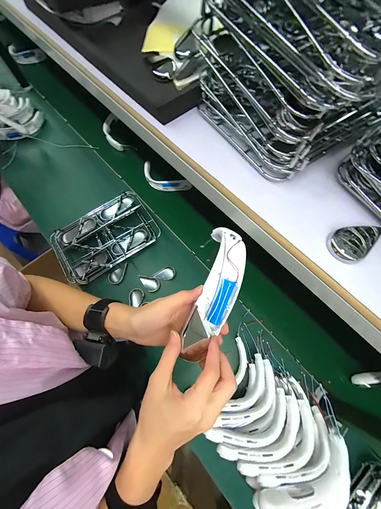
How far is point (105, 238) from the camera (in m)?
0.716
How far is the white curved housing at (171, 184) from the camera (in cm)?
85.8
